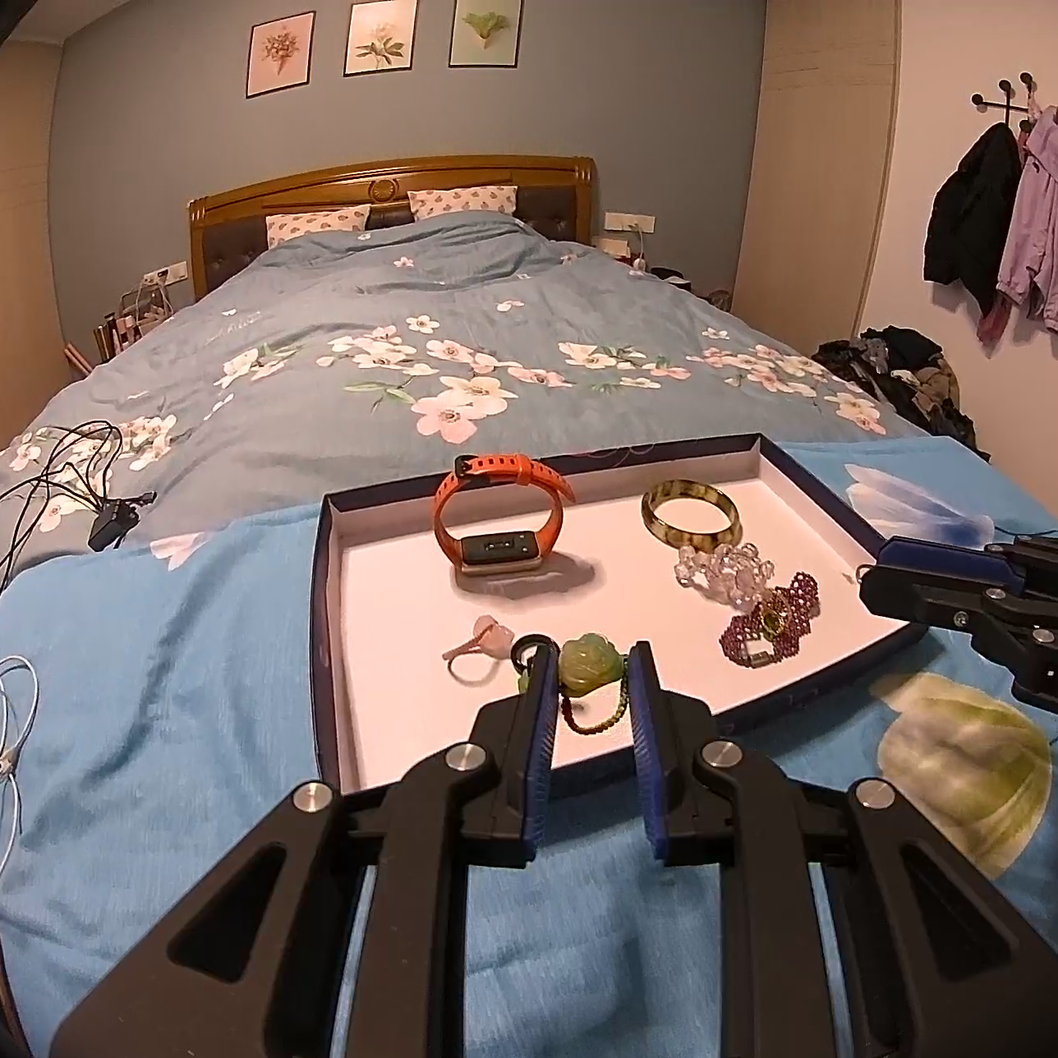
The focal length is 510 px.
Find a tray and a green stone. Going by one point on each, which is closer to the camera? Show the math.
Tray: pixel (390, 602), depth: about 23.9 cm
Green stone: pixel (591, 661), depth: about 12.3 cm
Compare the depths: 12.3 < 23.9
Closer: green stone
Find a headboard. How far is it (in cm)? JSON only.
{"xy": [554, 186], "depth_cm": 180.7}
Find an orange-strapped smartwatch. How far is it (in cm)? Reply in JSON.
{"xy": [482, 554], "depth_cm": 25.7}
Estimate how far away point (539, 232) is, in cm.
176.0
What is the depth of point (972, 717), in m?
0.196
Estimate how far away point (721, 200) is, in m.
2.125
